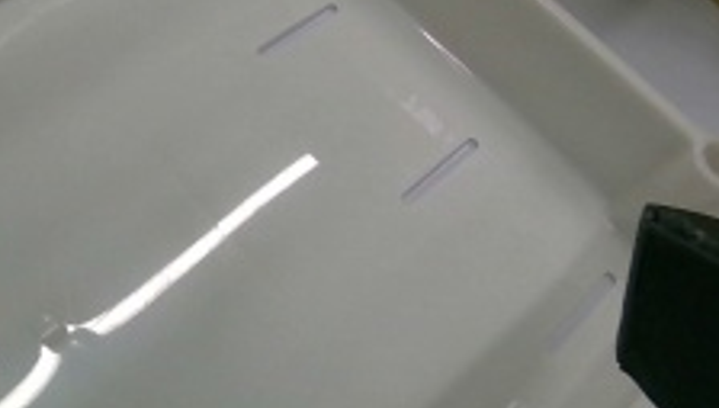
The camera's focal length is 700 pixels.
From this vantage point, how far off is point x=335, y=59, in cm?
Approximately 22.5 cm.

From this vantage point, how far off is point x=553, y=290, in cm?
Approximately 21.5 cm.

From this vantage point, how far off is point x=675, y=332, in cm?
Approximately 9.3 cm.

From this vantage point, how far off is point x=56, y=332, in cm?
Approximately 16.5 cm.

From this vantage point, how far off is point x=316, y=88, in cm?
Approximately 21.8 cm.

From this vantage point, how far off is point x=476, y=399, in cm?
Approximately 19.4 cm.

